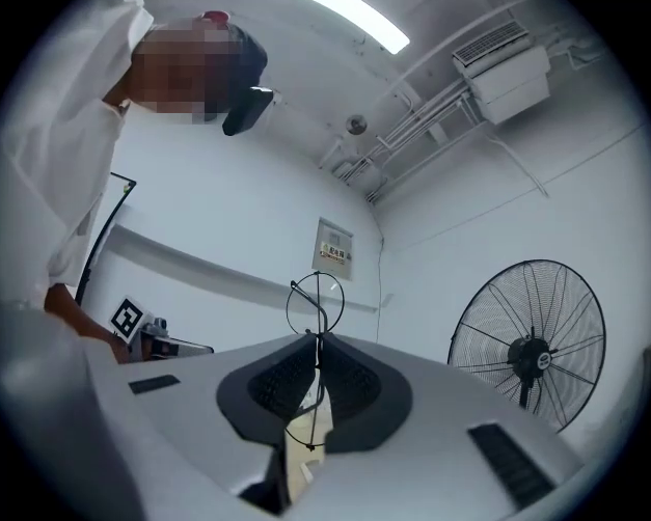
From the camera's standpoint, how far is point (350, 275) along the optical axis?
159.0 cm

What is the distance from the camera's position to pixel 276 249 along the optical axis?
3.811 ft

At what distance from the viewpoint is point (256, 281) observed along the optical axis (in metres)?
1.149

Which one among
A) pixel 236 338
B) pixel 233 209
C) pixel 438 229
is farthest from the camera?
pixel 438 229

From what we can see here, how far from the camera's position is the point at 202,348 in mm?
208

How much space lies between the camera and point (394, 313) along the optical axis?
155.5cm

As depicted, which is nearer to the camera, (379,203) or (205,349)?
(205,349)

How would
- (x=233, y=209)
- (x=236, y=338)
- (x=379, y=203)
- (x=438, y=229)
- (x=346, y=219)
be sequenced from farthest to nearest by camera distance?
(x=379, y=203), (x=346, y=219), (x=438, y=229), (x=233, y=209), (x=236, y=338)

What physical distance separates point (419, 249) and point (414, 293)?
471 millimetres

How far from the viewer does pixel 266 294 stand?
45.93 inches

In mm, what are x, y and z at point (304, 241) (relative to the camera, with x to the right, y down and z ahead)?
(-180, -167, 1344)

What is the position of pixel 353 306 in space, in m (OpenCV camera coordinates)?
(0.277, 0.457, 1.507)

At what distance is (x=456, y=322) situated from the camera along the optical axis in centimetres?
102.7

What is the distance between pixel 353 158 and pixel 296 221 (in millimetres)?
1215

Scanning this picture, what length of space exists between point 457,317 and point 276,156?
2326mm

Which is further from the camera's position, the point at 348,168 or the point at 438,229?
the point at 348,168

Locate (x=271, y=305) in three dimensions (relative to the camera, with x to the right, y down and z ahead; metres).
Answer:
(-0.420, 0.354, 1.164)

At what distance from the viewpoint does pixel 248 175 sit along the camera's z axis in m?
1.208

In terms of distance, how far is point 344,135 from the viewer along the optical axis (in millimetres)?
1458

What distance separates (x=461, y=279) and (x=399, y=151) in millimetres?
1586

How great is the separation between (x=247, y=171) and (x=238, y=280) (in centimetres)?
96.7

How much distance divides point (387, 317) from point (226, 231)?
1712mm

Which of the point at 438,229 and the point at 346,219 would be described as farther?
the point at 346,219
